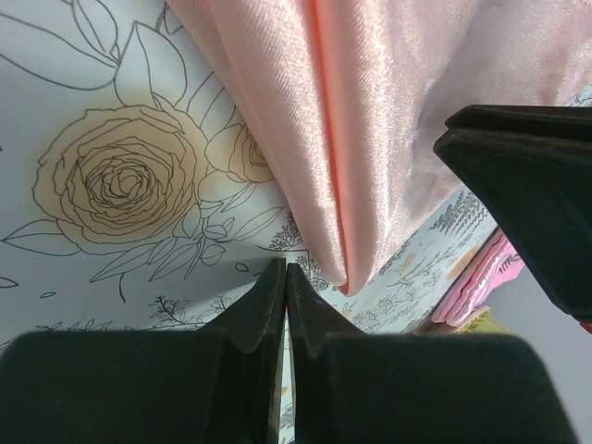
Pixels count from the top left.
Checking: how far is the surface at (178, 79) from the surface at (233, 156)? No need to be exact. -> 0.03 m.
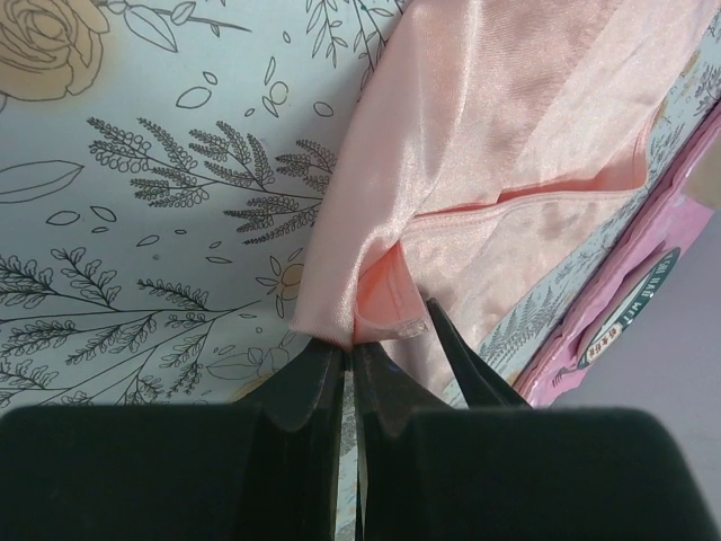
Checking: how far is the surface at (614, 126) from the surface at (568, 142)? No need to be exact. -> 0.05 m.
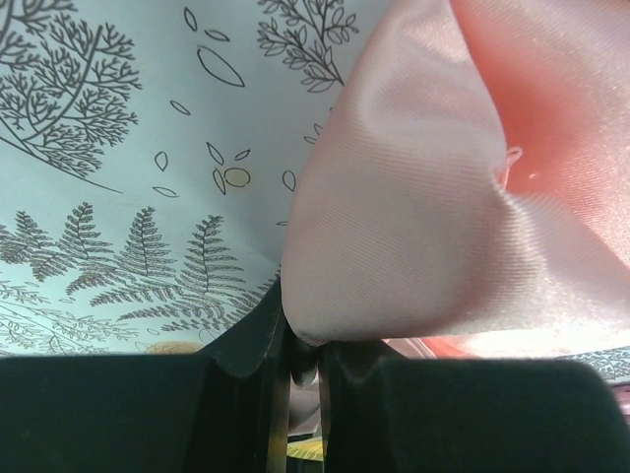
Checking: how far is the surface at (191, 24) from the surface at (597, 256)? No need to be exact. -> 0.11 m.
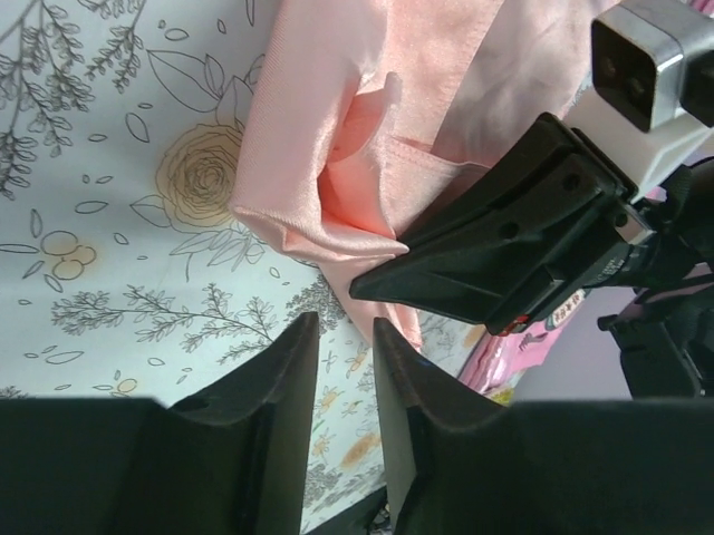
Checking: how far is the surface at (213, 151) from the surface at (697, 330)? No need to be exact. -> 0.26 m.
